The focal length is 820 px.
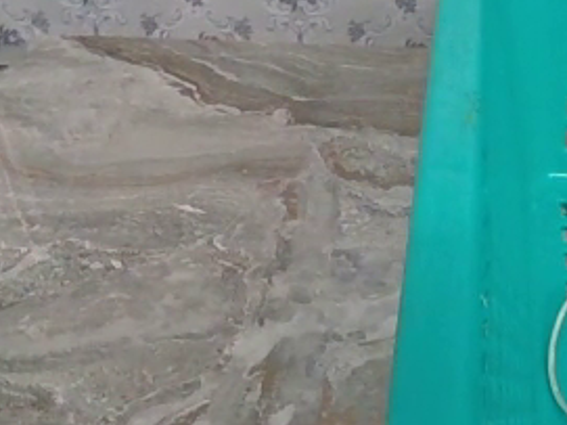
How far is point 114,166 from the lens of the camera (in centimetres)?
36.4

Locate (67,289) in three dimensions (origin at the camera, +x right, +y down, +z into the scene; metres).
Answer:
(-0.075, 0.028, 0.305)

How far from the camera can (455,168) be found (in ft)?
0.531

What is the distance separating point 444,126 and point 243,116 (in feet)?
0.737

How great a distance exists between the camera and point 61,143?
1.250 feet

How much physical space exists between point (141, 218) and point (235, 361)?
8.8cm

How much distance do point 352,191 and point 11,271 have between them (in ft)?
0.429

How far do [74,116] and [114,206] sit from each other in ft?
0.246

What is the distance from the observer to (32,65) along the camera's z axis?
0.437 metres

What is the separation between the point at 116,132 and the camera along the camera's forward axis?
1.261ft

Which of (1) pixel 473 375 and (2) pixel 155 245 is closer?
(1) pixel 473 375

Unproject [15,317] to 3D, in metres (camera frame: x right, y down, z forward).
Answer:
(-0.090, 0.036, 0.297)

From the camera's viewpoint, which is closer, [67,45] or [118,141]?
[118,141]

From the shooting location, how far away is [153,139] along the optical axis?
0.379 metres

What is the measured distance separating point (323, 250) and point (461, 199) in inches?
6.33

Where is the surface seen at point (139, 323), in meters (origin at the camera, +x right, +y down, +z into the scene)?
(-0.048, 0.038, 0.289)

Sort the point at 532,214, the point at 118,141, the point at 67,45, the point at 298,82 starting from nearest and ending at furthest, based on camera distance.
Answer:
1. the point at 532,214
2. the point at 118,141
3. the point at 298,82
4. the point at 67,45

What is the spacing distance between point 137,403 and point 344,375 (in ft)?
0.211

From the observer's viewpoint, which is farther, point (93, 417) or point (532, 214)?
point (532, 214)

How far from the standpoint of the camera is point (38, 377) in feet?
0.897

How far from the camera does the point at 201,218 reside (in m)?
0.330

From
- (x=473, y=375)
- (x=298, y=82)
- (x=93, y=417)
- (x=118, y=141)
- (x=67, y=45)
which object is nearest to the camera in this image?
(x=473, y=375)

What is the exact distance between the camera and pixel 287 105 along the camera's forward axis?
1.284 ft
